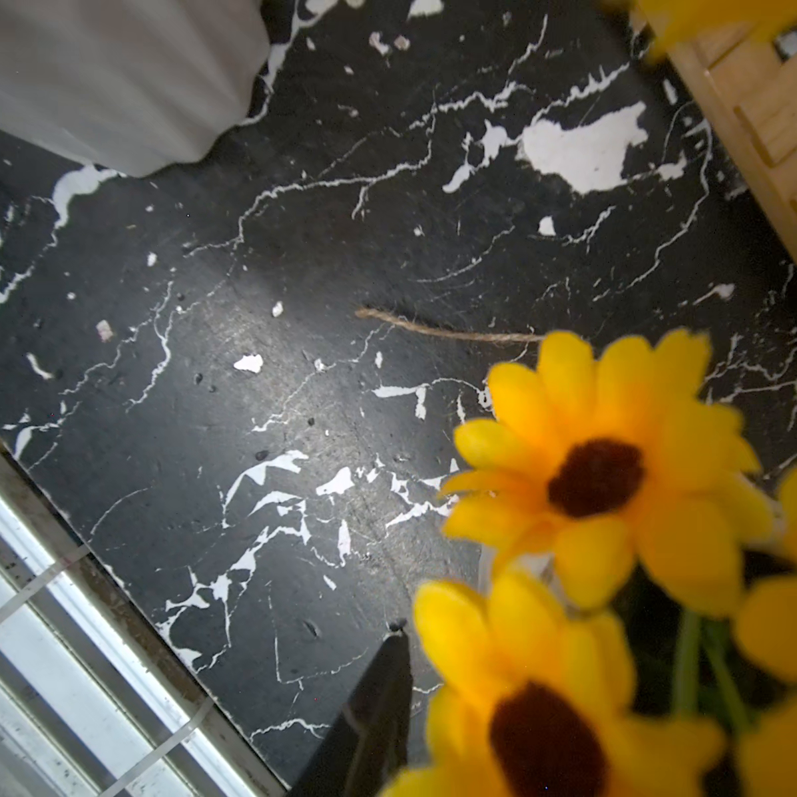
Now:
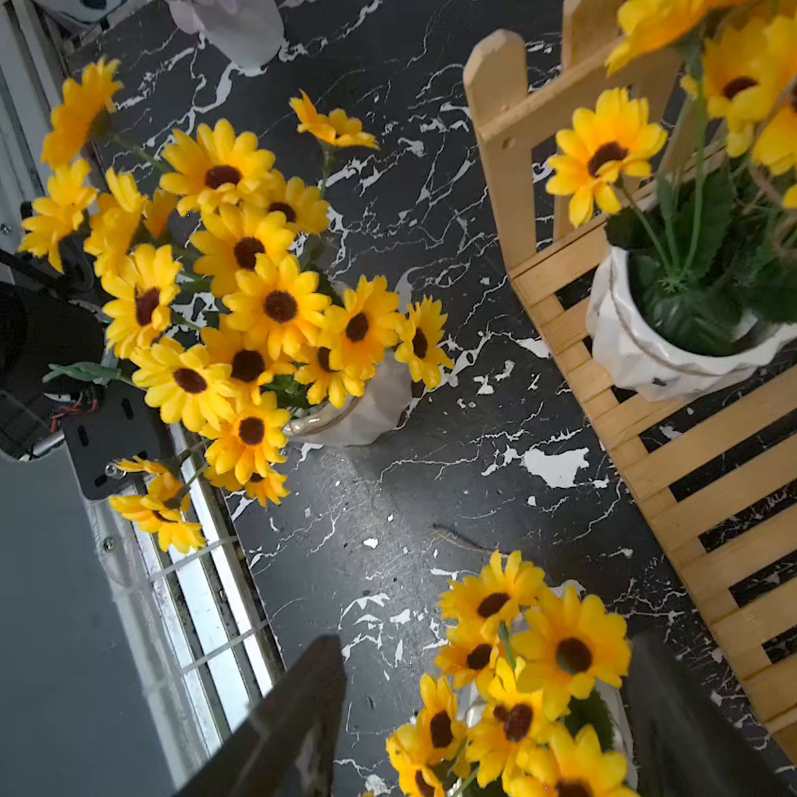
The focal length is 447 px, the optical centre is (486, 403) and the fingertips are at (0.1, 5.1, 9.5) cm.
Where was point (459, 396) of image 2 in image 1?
[370, 30]
